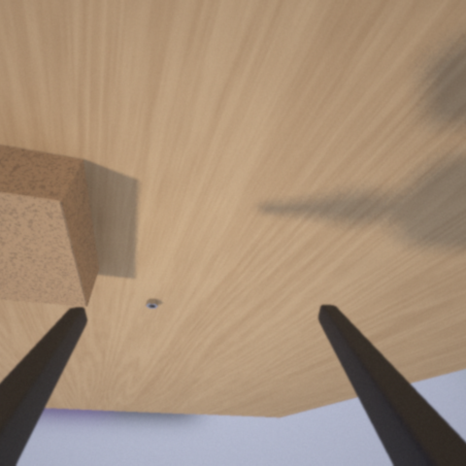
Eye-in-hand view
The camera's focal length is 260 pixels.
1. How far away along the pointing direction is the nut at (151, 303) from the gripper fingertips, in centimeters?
approximately 17.0 centimeters
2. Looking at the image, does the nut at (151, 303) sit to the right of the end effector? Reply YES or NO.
NO
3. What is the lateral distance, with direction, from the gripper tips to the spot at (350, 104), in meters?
right: 0.084 meters
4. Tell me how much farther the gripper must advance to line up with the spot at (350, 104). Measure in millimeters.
approximately 86 millimeters
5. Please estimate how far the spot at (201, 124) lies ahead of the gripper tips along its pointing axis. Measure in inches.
approximately 3.6 inches
